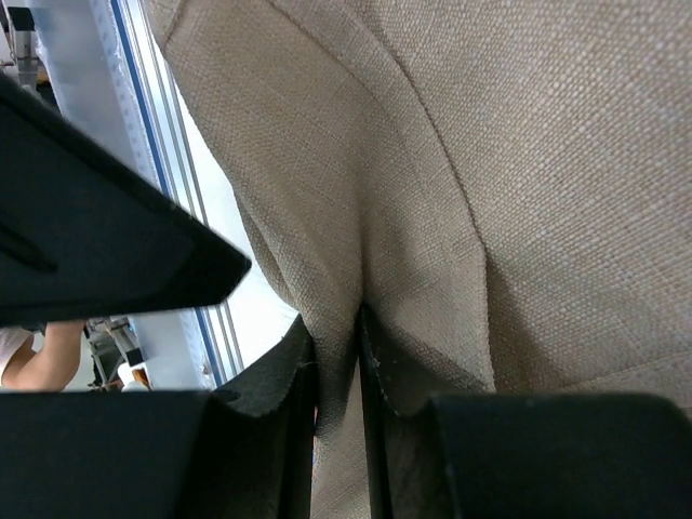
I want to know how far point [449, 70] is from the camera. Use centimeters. 9.4cm.
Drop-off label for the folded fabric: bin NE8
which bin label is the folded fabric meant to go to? Bin NE8.
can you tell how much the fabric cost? No, I can't tell its price from a photo.
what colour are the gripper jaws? The gripper jaws are black.
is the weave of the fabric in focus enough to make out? Yes, the weave is clearly visible across much of the fabric.
